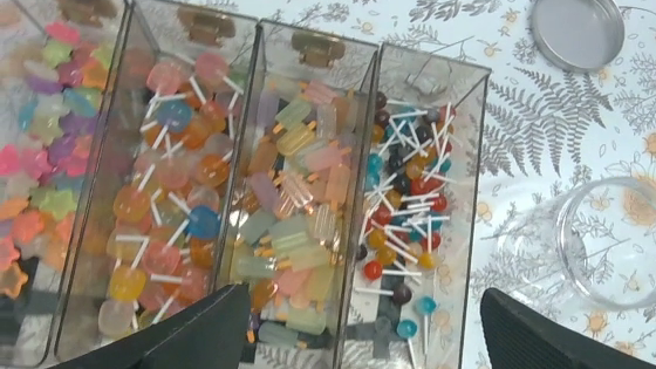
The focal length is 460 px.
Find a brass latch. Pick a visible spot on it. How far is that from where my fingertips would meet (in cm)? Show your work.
Where the fingertips would meet: at (361, 297), depth ≈ 14.9 cm
Brass latch: at (319, 50), depth ≈ 32.2 cm
Forward = object depth − fingertip depth = 32.2 − 14.9 = 17.3 cm
Right of the fingertips ≈ -3.1 cm
Down from the fingertips ≈ -15.2 cm
Distance = √(forward² + right² + down²) = √(17.3² + (-3.1)² + (-15.2)²) = 23.2 cm
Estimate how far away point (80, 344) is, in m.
0.28
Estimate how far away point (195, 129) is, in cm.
32.6
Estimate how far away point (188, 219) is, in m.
0.30
